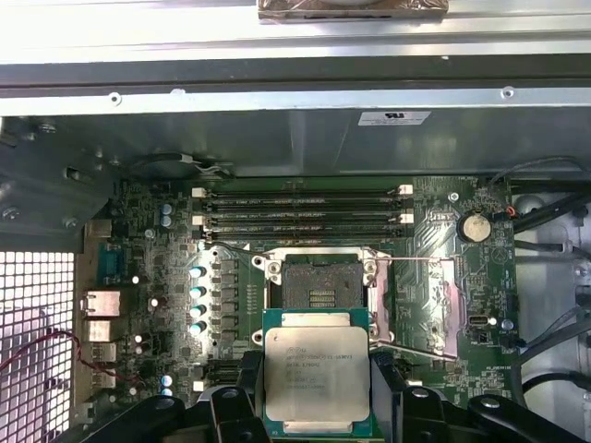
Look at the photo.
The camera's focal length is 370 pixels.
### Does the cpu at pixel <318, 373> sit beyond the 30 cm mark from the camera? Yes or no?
no

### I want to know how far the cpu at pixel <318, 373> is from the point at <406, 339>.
13.7 cm

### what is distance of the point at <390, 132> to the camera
18.7 cm

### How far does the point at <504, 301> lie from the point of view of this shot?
26.6 cm

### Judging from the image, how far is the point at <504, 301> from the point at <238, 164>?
21.5 cm

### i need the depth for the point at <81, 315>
24.2 cm

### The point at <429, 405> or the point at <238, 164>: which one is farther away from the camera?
the point at <238, 164>

